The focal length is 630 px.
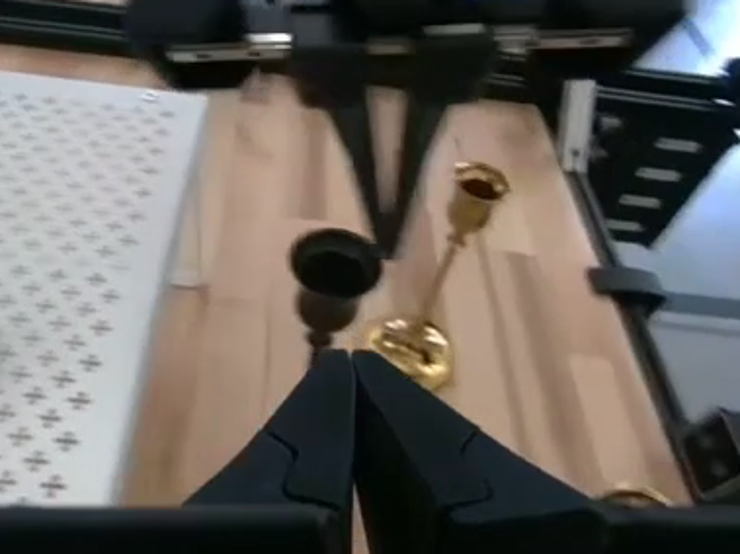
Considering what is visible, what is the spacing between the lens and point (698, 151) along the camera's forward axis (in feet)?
2.77

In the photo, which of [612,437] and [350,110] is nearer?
[350,110]

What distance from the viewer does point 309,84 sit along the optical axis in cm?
24.4

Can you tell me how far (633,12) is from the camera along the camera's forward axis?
23.6cm

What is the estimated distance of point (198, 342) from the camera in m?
0.45

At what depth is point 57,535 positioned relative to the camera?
3.3 cm

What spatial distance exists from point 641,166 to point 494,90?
23.0cm

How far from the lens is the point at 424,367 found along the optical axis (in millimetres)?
469

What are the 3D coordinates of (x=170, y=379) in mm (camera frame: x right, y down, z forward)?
(-139, 71, 426)

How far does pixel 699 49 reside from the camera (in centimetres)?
311.1

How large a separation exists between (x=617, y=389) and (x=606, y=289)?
0.333ft

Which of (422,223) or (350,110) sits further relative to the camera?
(422,223)

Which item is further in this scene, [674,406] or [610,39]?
[674,406]

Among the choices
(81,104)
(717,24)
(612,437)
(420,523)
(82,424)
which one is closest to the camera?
(420,523)

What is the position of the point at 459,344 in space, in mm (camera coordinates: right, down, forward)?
(68, 53, 505)

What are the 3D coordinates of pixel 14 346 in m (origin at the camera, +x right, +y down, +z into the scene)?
(-0.146, 0.029, 0.244)

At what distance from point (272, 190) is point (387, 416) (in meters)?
0.52

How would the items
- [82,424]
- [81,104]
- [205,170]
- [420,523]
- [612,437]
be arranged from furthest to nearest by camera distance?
[205,170] > [612,437] > [81,104] > [82,424] > [420,523]

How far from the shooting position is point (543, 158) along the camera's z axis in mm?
711

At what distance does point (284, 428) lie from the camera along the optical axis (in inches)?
2.92

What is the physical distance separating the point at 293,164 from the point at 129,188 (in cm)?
30.6

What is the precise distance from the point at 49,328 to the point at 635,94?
75.5 cm

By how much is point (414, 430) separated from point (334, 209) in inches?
20.34
